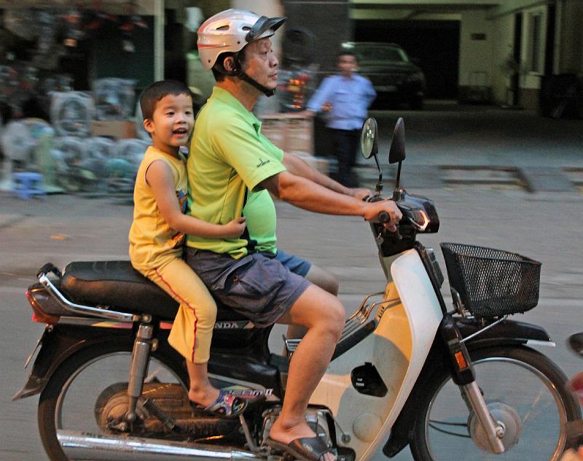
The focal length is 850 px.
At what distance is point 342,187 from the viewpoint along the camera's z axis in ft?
11.1

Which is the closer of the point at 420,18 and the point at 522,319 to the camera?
the point at 522,319

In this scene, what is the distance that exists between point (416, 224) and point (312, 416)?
853 millimetres

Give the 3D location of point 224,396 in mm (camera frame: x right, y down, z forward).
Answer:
(-256, 630, 3217)

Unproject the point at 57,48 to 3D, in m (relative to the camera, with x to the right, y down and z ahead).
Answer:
(-2.89, -2.25, 10.47)

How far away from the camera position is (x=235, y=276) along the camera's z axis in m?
3.13

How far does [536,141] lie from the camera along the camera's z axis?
14172mm

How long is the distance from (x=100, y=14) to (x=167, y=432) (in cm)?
793

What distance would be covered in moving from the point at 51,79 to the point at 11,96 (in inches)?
21.0

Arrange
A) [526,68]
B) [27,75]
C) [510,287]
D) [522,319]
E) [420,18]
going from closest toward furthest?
[510,287] → [522,319] → [27,75] → [526,68] → [420,18]

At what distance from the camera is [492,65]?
25375 millimetres

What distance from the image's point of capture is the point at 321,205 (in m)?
2.99

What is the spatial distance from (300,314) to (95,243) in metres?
4.76

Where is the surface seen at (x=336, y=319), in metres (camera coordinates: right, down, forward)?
(0.17, 0.33, 3.13)

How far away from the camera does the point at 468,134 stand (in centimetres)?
1501

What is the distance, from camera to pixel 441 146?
13180mm

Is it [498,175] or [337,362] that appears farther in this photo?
[498,175]

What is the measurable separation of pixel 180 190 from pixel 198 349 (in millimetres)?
589

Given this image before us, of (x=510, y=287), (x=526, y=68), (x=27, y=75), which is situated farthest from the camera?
(x=526, y=68)

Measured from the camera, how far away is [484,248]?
10.9 feet

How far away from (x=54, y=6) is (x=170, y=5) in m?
1.54

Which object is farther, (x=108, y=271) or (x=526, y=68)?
(x=526, y=68)

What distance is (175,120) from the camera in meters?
3.11
